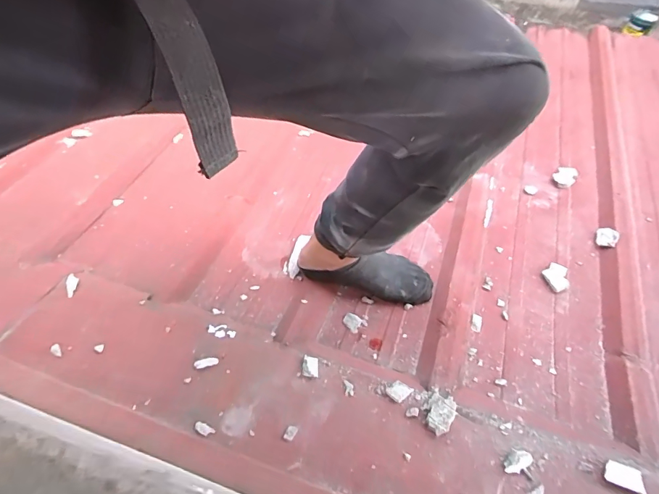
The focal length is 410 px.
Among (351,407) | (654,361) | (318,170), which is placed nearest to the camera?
(351,407)

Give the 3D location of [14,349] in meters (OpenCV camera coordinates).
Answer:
(-0.487, 0.159, 0.641)

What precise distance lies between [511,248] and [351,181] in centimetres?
42.8

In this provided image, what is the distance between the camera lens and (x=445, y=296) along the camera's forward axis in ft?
2.462

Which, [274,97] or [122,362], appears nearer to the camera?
[274,97]

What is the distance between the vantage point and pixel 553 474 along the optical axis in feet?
1.786

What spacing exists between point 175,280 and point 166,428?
0.293 m

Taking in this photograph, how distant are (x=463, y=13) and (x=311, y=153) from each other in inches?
27.28

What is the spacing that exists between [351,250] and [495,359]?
0.303 meters

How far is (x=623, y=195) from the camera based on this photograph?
36.49 inches

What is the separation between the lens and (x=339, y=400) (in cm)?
61.6

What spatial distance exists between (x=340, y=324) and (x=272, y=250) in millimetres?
227

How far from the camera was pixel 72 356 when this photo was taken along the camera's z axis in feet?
2.136

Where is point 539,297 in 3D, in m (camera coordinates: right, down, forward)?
(0.389, 0.093, 0.768)

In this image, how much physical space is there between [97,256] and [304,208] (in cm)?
44.3

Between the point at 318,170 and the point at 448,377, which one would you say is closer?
the point at 448,377

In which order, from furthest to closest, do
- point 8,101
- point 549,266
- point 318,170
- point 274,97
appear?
point 318,170 → point 549,266 → point 274,97 → point 8,101

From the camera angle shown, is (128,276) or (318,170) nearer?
(128,276)

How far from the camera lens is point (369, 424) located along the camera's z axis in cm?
59.6

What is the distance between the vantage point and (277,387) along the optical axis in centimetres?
62.4

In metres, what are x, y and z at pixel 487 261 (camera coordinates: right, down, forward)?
(0.312, 0.029, 0.818)

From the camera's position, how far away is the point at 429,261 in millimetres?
817

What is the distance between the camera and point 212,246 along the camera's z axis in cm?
87.3
